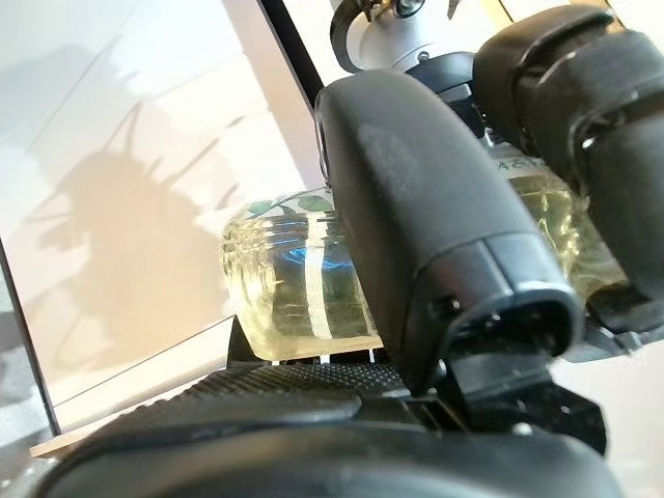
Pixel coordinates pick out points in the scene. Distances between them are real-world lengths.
point (408, 45) distance from point (392, 29) = 1.1 cm
more remote of point (392, 28) and point (220, 292) = point (220, 292)
depth at point (392, 29) = 14.4 cm
distance camera to point (408, 45) = 14.1 cm
Euclidean point (392, 28)–point (220, 292) = 34.5 cm
